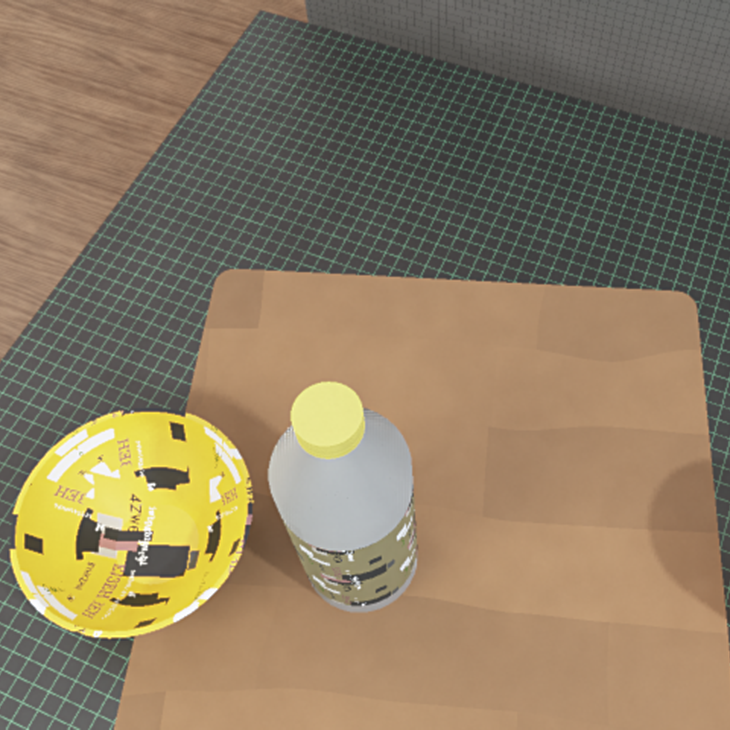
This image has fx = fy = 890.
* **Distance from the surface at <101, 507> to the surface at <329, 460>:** 23 centimeters
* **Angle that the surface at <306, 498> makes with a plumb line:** 29°
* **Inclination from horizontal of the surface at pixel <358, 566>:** 90°
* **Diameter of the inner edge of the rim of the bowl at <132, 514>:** 13 centimeters
